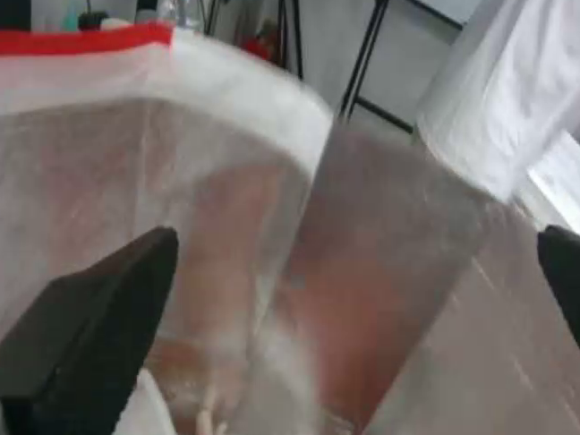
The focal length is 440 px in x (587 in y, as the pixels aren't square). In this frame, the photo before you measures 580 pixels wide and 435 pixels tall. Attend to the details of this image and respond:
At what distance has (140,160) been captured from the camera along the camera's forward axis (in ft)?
0.81

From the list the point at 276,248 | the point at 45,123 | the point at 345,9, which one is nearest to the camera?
the point at 45,123

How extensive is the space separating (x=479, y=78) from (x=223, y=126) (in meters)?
0.76

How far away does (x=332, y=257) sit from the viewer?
0.876ft

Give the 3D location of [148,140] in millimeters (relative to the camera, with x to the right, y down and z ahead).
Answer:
(-75, -30, 240)

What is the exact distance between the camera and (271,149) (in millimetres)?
243

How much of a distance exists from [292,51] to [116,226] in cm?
220.3

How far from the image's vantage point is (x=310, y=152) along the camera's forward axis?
0.24 m

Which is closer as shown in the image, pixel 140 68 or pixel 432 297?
pixel 140 68

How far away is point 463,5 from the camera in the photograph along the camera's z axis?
2.13 metres

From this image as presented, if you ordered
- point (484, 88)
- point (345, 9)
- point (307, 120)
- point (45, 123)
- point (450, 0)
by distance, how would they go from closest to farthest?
point (45, 123) < point (307, 120) < point (484, 88) < point (450, 0) < point (345, 9)

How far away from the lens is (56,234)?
241 mm

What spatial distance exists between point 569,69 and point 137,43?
78.8 cm

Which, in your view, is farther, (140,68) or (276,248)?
(276,248)

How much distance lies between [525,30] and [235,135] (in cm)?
74.6

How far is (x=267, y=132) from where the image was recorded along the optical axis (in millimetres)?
240

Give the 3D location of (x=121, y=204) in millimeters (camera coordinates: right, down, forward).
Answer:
(-95, -5, 255)

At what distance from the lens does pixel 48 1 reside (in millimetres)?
827

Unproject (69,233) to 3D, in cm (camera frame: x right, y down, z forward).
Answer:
(-11.9, 0.7, 24.5)

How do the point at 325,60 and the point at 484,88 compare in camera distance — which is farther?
the point at 325,60

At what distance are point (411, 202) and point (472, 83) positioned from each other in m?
0.72

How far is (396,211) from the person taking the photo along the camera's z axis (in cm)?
24.5

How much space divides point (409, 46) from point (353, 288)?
2.50m
